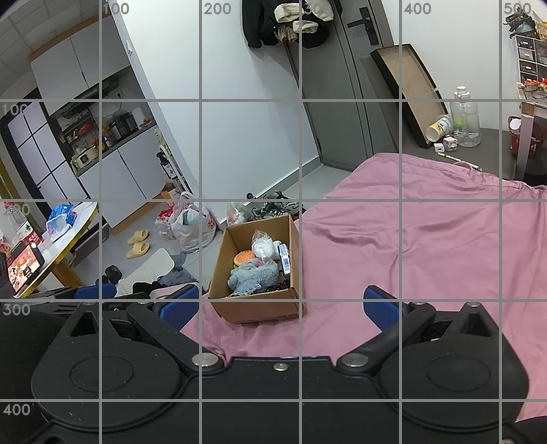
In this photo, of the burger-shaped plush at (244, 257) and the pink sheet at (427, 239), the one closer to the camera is the pink sheet.
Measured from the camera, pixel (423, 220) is 521 mm away.
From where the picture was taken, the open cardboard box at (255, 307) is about 433 mm away.
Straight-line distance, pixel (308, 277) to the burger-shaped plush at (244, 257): 152 mm.
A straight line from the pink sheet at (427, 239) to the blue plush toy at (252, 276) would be 373 mm long.
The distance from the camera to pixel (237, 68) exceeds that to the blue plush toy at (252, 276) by 831 mm.
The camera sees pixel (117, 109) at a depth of 2209 mm.
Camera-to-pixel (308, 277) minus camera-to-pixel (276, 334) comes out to 83 mm.
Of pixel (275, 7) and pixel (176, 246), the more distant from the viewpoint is pixel (176, 246).
